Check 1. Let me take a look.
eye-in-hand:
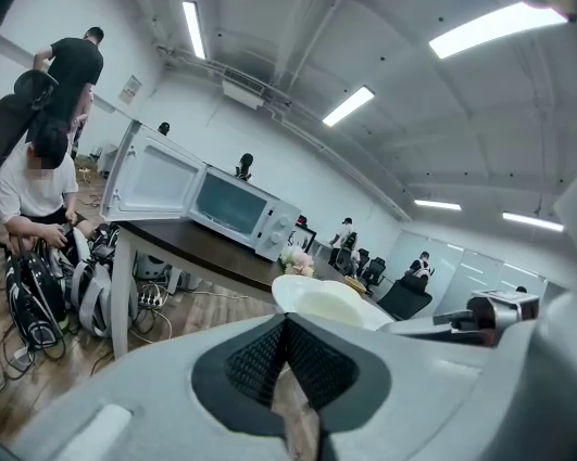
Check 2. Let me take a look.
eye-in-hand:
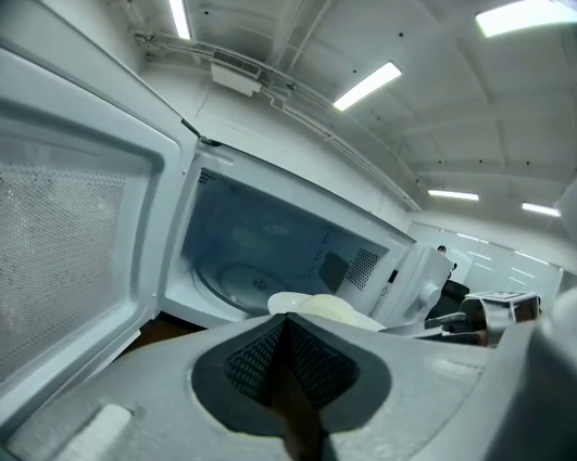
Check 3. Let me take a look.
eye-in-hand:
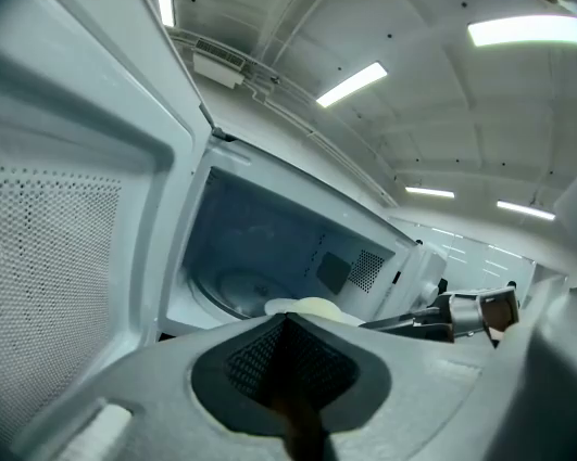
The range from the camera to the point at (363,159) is 3.62 m.
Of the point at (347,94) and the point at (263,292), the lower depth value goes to the point at (263,292).
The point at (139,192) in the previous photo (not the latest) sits 0.11 m from the camera.
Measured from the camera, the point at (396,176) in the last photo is 3.98 m away.
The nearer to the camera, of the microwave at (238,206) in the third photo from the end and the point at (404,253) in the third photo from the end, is the microwave at (238,206) in the third photo from the end.
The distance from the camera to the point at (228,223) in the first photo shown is 0.71 m.
